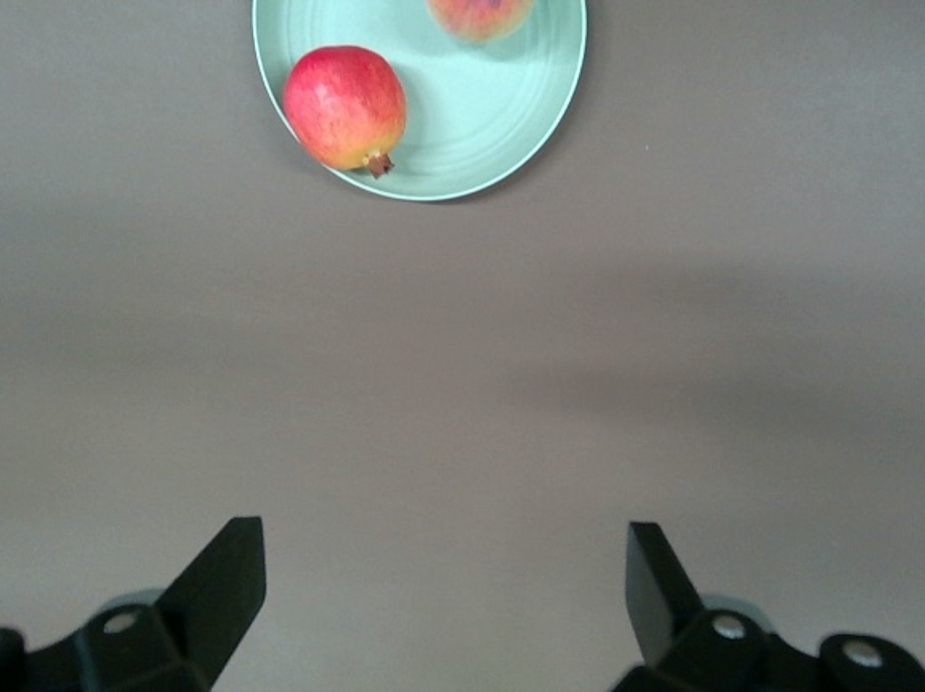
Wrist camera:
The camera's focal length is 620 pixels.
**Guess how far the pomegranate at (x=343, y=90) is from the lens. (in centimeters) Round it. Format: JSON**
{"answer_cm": 38}

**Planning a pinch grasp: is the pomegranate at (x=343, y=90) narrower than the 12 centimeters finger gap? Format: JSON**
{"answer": true}

